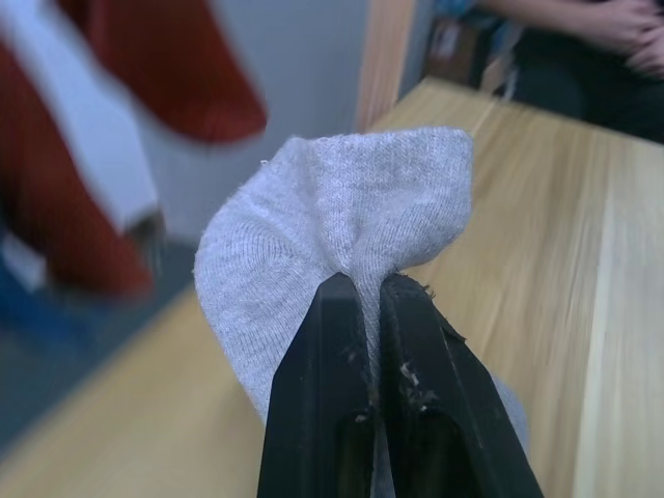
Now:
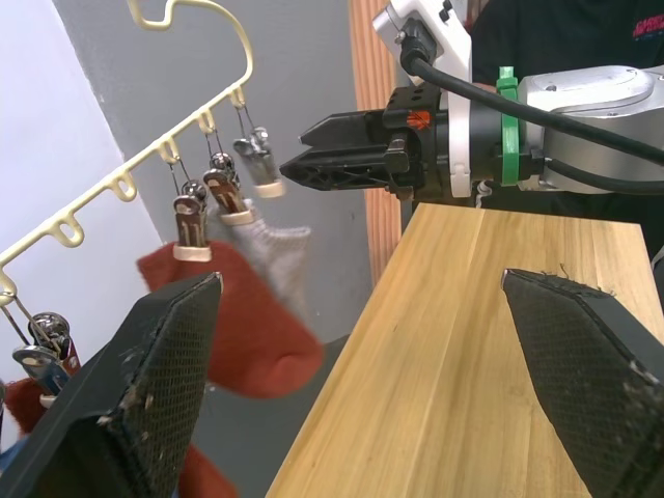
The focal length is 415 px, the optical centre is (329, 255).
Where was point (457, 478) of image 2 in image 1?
hidden
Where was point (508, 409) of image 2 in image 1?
[475, 287]
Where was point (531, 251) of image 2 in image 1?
[535, 147]
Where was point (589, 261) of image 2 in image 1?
[597, 169]
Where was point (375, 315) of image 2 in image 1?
hidden
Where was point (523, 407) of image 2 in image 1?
[492, 288]
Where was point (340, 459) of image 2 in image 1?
hidden
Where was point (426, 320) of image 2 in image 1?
hidden
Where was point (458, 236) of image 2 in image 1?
[456, 117]
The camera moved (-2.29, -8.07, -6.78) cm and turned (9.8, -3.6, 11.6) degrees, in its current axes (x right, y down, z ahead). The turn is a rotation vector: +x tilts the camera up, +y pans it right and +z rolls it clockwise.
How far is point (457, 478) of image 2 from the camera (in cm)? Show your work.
Same point in image 1: hidden, so can't triangulate
Depth by eye ~ 30.8 cm
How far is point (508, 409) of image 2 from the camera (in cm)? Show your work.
Same point in image 1: (475, 287)
Lens distortion: small
Without the rotation = (475, 287) rotated by (-9.8, 3.6, -11.6) degrees = (520, 327)
Disparity in y = 327 - 409 = -82 px
Pixels from centre = 327 - 255 = 72 px
Depth = (focal length * move down - pixels from centre * move ahead) / disparity = (415 * (-8.07) - 72 * (-6.78)) / (-82) = (-3349.05 - (-488.16)) / (-82) = -2860.89 / (-82) = 34.9 cm
